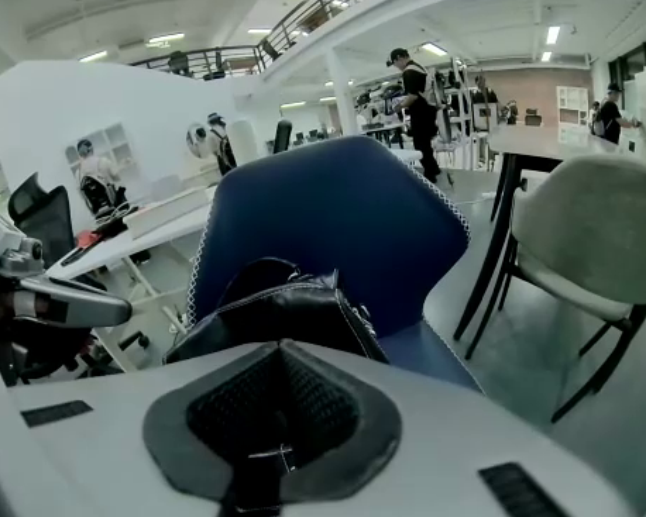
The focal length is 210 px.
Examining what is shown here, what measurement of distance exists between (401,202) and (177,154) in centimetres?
339.9

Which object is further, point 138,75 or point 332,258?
point 138,75

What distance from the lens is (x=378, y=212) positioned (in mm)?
328

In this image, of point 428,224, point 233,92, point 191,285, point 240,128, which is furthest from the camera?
point 233,92

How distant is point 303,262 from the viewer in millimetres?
328

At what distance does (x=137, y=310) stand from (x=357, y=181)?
0.92 meters

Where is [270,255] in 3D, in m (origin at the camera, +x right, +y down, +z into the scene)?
(-0.078, -0.003, 0.309)

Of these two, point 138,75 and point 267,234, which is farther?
point 138,75

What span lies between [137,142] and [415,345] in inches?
137.36

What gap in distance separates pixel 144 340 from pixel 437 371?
142.4cm

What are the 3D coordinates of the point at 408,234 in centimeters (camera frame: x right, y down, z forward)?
(13.8, -3.7, 34.2)

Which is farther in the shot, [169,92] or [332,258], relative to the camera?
[169,92]

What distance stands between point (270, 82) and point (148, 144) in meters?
3.20

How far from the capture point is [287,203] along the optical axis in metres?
0.30

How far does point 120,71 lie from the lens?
1452 mm

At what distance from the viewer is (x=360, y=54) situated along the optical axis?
2.94m

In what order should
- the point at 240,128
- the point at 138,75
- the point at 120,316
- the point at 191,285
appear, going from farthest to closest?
the point at 138,75 → the point at 240,128 → the point at 191,285 → the point at 120,316

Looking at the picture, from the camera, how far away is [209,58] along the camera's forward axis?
3.12 metres

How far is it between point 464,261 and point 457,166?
8.738ft

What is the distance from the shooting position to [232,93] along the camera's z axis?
3167 millimetres

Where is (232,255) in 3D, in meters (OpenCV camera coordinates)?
(-0.132, -0.002, 0.292)

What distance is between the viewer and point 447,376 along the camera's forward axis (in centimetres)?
35.1

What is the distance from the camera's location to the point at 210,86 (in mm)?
2773
